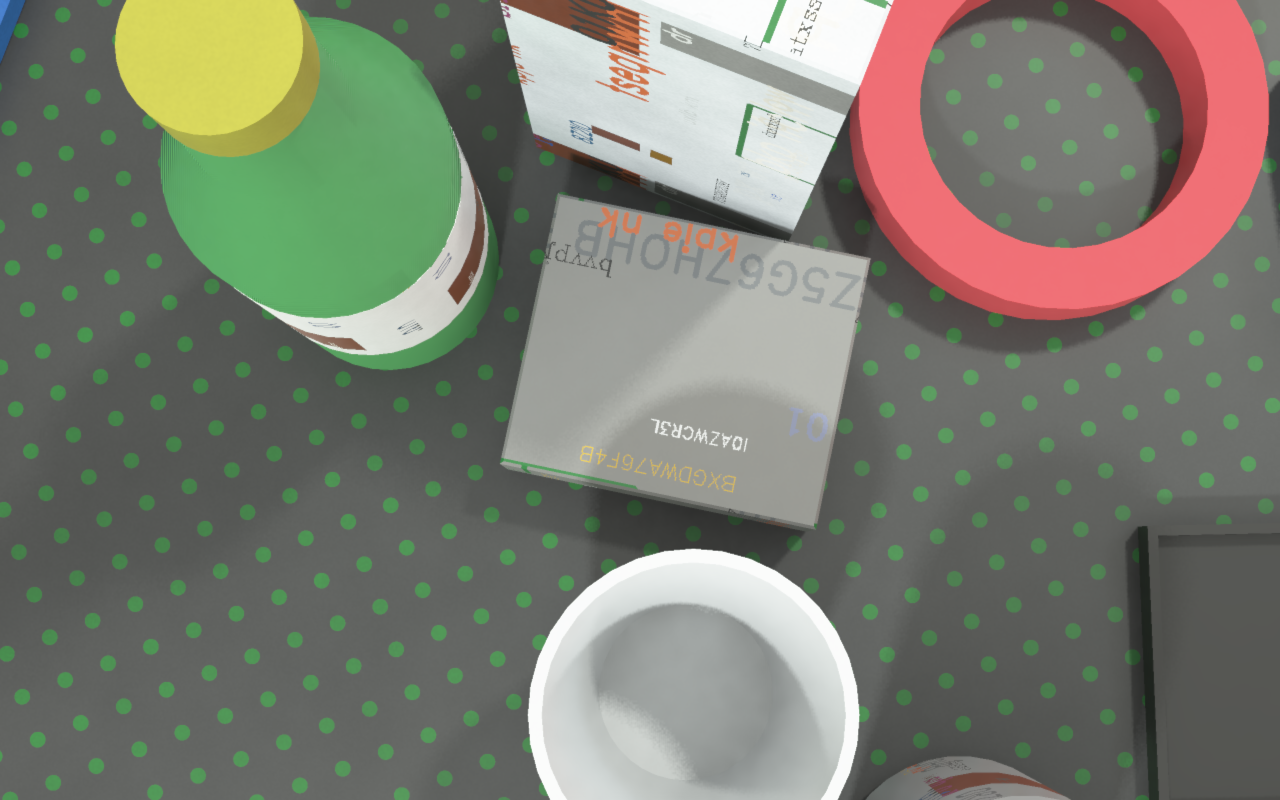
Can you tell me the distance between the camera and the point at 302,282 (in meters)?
0.402

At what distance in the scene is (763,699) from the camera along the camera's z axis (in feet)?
1.762

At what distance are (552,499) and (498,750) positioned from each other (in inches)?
2.71

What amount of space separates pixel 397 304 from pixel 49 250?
15.5cm

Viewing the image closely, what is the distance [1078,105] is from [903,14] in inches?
2.35

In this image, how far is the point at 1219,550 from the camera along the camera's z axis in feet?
1.776

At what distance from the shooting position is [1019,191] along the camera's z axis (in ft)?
1.812

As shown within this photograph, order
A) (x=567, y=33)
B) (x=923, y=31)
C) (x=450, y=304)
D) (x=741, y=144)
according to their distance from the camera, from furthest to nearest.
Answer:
(x=923, y=31) → (x=450, y=304) → (x=741, y=144) → (x=567, y=33)

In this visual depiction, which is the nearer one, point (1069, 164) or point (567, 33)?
point (567, 33)

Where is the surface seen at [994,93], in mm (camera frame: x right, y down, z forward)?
(98, -84, 555)

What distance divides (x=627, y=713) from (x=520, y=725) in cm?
2.9

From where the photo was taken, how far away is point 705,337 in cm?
51.8

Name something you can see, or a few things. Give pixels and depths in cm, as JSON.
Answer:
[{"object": "cup", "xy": [693, 687], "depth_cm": 53.7}]

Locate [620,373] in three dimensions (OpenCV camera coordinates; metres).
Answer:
(-0.005, -0.007, 0.517)

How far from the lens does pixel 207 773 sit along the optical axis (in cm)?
54.0

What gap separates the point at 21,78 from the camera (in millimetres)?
555

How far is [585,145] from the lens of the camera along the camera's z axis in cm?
52.3

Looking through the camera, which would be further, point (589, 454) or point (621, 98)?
point (589, 454)
